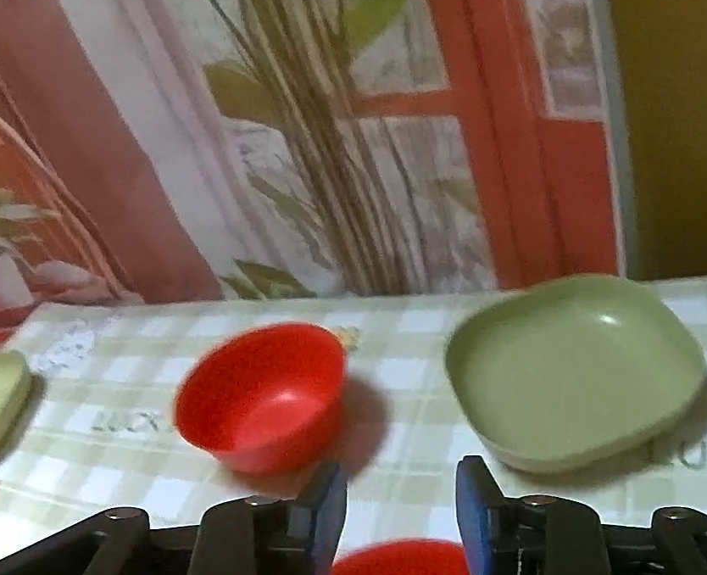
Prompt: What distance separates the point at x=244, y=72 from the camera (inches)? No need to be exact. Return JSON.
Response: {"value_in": 19}

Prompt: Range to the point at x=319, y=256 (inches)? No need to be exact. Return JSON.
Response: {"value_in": 23}

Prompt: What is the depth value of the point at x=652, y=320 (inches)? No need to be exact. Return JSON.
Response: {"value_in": 15}

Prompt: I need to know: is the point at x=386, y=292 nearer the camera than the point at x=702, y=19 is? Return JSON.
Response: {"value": false}

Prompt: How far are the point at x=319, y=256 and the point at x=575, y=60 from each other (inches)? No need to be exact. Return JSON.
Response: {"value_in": 11}

